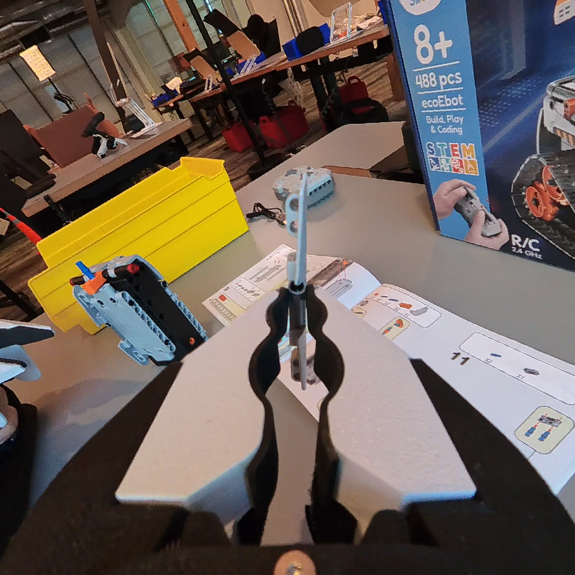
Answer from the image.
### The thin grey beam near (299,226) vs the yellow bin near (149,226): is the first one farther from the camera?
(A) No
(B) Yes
(A) No

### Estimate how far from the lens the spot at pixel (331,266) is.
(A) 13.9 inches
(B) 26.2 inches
(A) 13.9 inches

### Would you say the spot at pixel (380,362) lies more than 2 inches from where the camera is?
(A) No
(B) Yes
(B) Yes

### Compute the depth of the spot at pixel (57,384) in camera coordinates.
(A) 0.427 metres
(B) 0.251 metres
(A) 0.427 metres

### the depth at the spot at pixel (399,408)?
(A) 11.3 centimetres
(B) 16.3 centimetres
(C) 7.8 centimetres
(C) 7.8 centimetres

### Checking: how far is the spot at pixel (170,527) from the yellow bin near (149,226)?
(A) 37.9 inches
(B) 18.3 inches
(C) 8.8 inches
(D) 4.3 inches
(B) 18.3 inches

